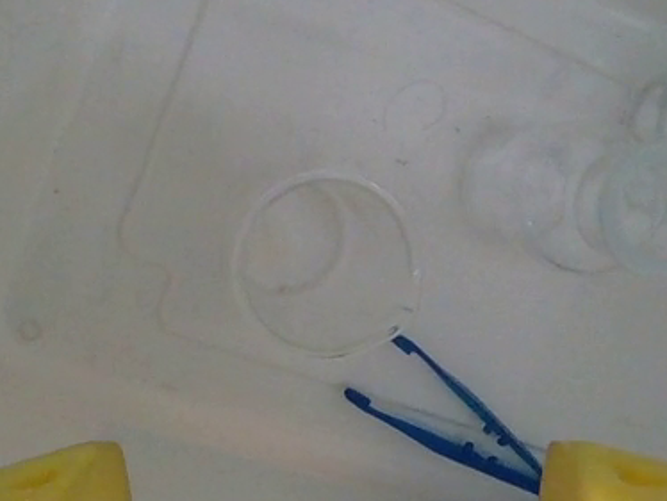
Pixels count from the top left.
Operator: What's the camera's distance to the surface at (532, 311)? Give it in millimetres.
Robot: about 256 mm
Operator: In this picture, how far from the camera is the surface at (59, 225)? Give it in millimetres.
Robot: about 218 mm
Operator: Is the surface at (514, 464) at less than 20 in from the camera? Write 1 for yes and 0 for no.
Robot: 1
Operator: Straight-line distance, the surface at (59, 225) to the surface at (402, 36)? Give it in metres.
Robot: about 0.126 m
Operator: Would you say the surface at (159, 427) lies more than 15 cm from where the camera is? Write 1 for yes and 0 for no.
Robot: 1
